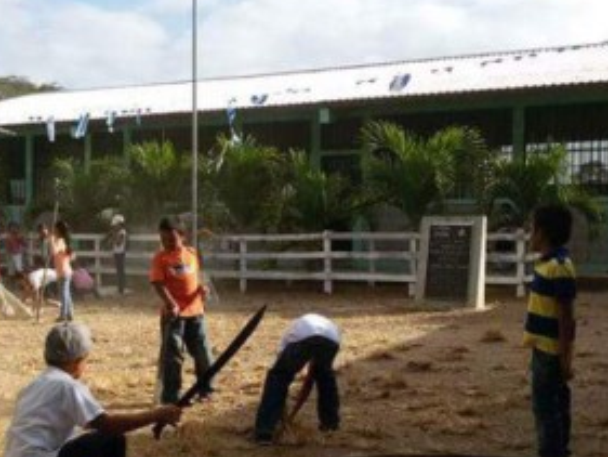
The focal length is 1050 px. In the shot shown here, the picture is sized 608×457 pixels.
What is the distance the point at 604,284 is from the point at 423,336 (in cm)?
693

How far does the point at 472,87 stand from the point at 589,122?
7.69 ft

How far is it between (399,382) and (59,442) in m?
5.00

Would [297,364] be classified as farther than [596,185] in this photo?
No

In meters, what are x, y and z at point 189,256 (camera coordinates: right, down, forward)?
(-0.93, 0.23, 8.51)

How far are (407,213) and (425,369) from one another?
29.7ft

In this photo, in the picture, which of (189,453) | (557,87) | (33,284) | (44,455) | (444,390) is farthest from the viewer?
(557,87)

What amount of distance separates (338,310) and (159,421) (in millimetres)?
12009

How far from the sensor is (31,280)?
16.8m

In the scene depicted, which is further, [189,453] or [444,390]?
[444,390]

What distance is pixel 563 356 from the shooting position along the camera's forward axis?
5690 millimetres

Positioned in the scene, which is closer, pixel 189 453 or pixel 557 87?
pixel 189 453

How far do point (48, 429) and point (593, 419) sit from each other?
4.69m

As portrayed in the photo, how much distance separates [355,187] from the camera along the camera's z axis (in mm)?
20526

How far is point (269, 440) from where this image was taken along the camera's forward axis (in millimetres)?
7057

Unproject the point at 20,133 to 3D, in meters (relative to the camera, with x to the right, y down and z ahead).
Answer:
(-7.42, -2.51, 27.16)

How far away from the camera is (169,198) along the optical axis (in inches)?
844

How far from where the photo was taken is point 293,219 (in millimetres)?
20483

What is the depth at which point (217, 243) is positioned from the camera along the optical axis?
20.5 meters

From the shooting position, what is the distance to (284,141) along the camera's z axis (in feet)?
80.5

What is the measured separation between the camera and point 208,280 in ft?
63.0

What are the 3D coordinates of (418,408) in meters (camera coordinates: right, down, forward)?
(0.90, 1.42, 8.42)

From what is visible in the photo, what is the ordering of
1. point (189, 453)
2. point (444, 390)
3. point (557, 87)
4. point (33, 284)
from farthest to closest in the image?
point (557, 87)
point (33, 284)
point (444, 390)
point (189, 453)
